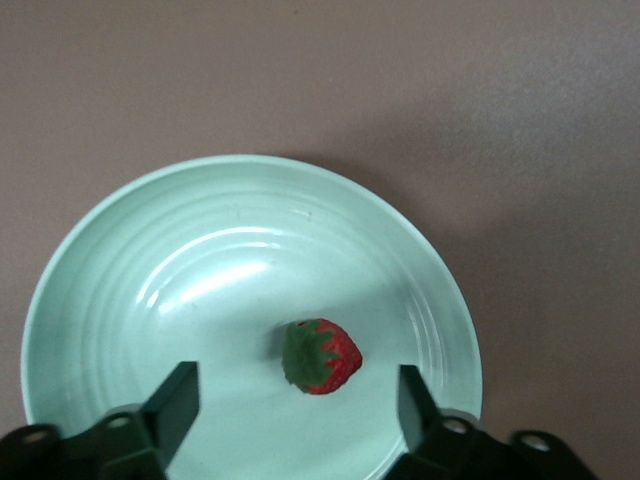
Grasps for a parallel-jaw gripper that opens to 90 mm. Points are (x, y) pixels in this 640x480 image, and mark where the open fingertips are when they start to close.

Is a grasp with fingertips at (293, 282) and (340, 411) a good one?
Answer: Yes

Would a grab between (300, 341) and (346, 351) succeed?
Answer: No

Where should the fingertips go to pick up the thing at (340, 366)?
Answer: [[262, 336], [385, 356]]

